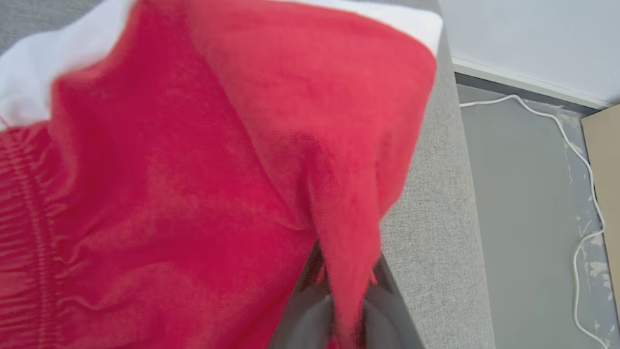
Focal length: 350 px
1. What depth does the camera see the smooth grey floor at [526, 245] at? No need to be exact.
75 centimetres.
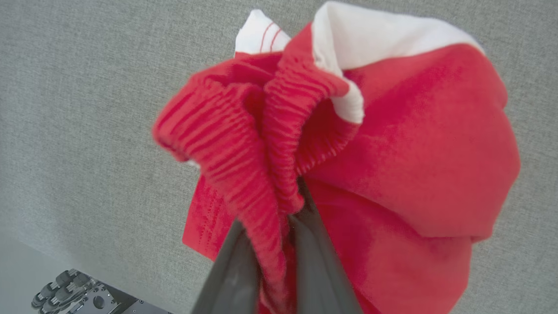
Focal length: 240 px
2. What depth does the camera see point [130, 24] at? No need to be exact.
16 centimetres.
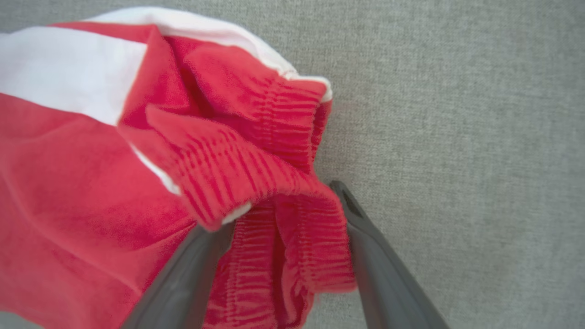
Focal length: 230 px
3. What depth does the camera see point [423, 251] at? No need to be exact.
9 centimetres.
